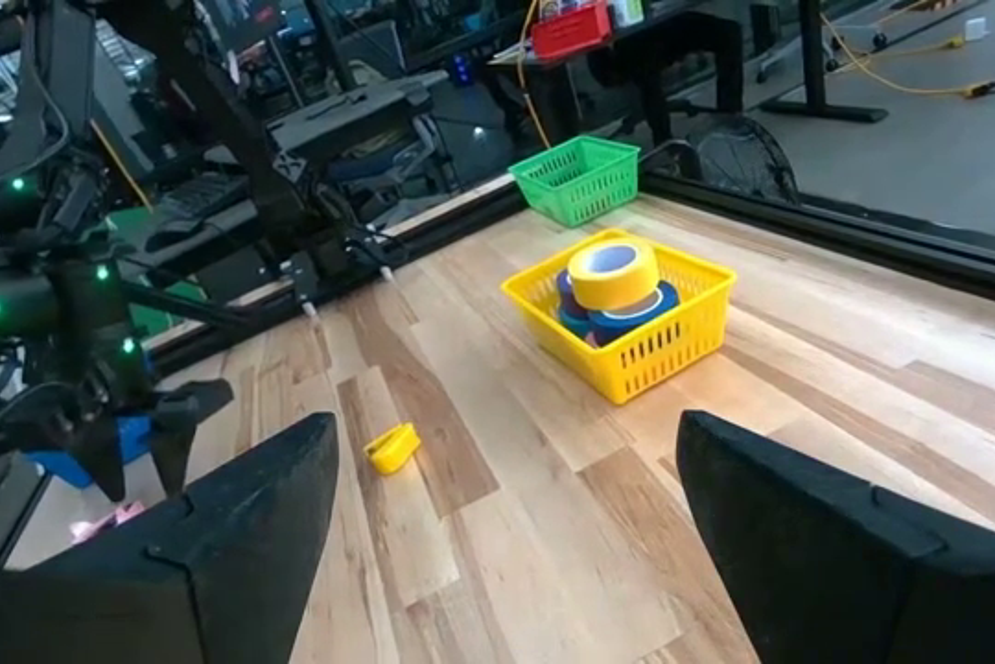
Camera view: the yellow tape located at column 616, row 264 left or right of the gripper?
Right.
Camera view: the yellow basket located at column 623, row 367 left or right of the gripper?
Right.
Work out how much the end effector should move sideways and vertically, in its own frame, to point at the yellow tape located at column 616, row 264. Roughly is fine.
Right 10 centimeters / down 5 centimeters.
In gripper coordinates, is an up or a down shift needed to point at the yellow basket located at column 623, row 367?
Down.
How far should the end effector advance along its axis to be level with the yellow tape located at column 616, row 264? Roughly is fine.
32 centimeters.
